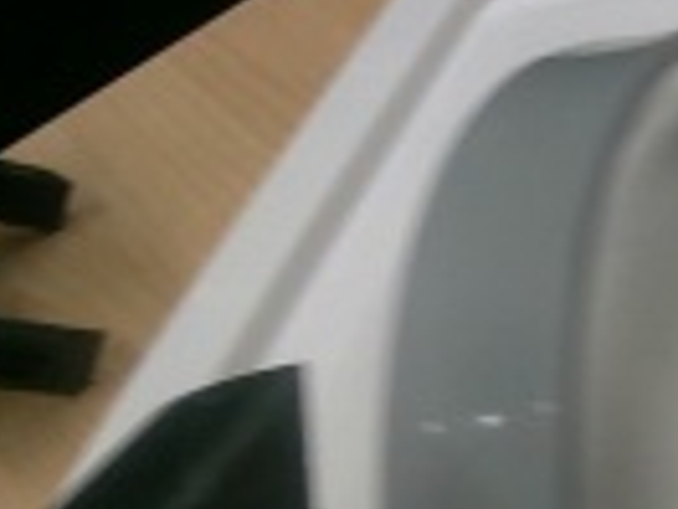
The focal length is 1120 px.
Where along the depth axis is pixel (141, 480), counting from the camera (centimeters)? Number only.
8.4

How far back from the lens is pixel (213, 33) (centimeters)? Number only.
54.0

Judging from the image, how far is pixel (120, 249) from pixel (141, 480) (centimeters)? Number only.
37.2

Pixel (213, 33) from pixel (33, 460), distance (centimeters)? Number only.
23.0

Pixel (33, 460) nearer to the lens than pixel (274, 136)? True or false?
True

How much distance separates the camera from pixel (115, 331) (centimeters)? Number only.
41.6

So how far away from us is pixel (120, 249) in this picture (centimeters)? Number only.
44.9

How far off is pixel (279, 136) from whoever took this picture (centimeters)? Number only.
46.4

